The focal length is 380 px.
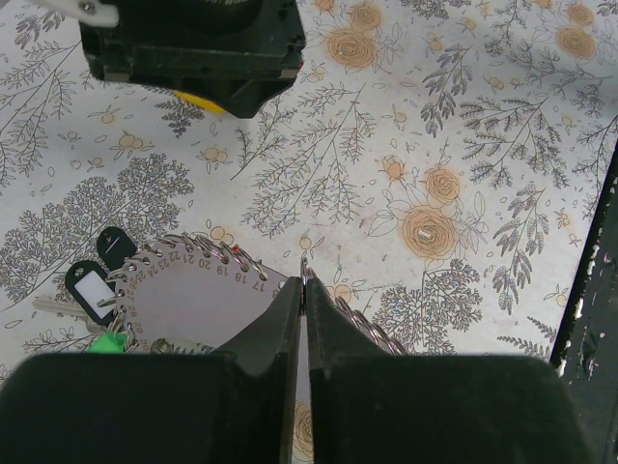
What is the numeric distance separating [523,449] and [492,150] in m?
0.31

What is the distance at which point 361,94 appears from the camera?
0.30m

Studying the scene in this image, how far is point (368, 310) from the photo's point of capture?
241 millimetres

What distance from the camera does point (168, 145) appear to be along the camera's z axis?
26.5cm

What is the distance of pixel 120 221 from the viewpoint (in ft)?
0.80

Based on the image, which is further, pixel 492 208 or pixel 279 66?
pixel 492 208

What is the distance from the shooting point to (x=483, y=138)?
29.9 cm

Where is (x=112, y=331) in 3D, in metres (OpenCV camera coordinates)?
(-0.111, 0.052, 0.207)

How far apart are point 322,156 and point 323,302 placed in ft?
0.59

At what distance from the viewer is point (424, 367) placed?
0.03 m

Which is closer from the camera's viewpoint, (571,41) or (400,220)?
(400,220)

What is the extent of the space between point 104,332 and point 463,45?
0.36m

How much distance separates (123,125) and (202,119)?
5.5 cm

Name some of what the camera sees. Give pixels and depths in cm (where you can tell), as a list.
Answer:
- grey chain [372, 331]
- keyring [183, 290]
- dark tag [91, 289]: 22.4 cm

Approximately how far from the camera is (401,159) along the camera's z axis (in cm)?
28.3

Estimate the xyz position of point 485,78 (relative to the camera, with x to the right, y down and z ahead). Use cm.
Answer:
(15.0, -13.6, 32.2)

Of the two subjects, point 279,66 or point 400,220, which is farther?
point 400,220

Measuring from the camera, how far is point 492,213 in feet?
0.91
